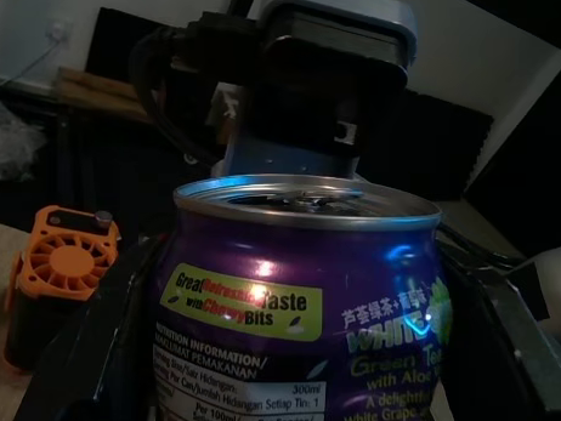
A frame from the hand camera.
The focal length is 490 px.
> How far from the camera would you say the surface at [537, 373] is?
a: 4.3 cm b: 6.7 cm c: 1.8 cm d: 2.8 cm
b
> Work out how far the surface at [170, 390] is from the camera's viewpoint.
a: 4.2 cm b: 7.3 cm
b
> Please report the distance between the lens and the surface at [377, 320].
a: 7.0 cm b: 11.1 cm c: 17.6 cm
a
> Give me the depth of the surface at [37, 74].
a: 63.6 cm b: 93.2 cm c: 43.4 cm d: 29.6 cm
b
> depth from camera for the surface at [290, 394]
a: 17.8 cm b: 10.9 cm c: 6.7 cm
c
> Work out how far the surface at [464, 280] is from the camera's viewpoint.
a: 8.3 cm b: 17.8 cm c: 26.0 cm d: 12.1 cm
a
